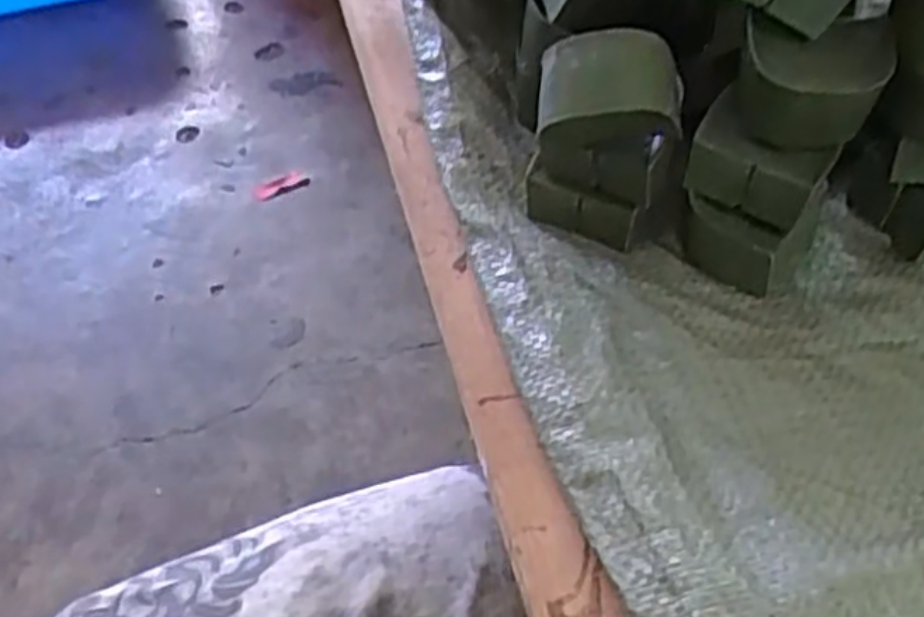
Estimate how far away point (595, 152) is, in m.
0.311
